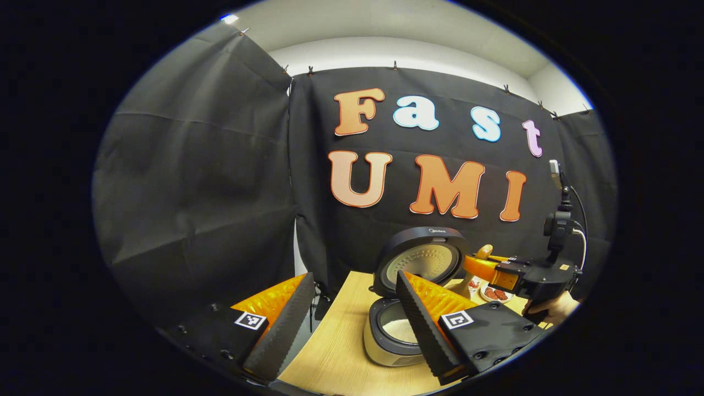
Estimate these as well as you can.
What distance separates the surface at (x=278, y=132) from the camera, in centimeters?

83.7

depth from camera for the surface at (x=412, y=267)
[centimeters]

40.1

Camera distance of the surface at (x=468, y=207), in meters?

0.698

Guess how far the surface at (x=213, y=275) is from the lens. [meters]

0.430

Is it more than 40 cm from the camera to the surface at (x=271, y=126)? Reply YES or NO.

YES.

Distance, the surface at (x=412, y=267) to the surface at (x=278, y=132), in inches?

36.9

